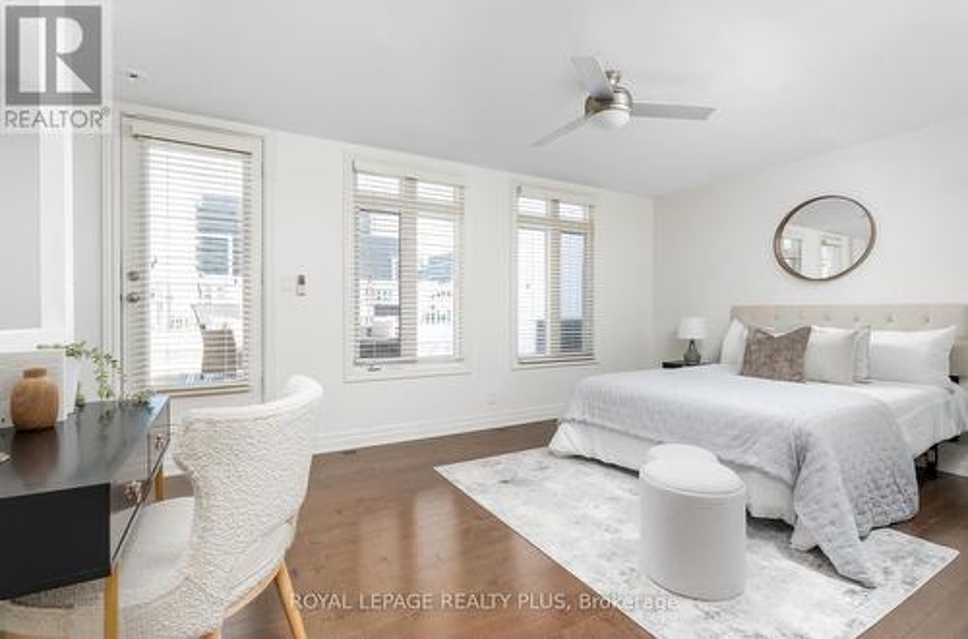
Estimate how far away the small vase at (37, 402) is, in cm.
134.4
